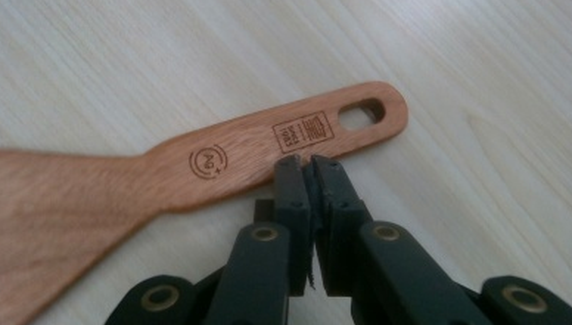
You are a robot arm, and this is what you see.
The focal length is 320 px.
Which is the more faraway one, the spot at 370,93 or the wooden spatula at 148,182? Write 'none' for anything that's not in the picture.
Answer: spot at 370,93
Relative to the camera, is the spot at 522,223 nearer than the spot at 151,74?
Answer: no
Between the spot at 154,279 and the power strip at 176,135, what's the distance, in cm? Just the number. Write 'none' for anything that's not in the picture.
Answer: none
Using depth, how far is the spot at 417,259 from the spot at 326,18, in cm? Just the number.
Answer: 11.1
